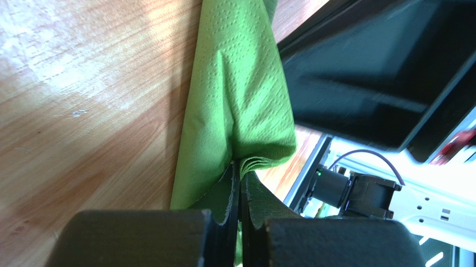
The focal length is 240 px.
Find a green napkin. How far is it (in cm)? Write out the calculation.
Position in the image: (238, 122)
Endpoints: (188, 98), (292, 115)
Apparent size = sqrt((292 - 188)**2 + (115 - 98)**2) = 105 px
True size ~ 4.5 cm
Depth = focal length * true size / apparent size = 240 * 4.5 / 105 = 10.3 cm
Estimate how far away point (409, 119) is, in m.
0.10
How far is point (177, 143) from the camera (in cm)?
11.0
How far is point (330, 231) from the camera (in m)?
0.03
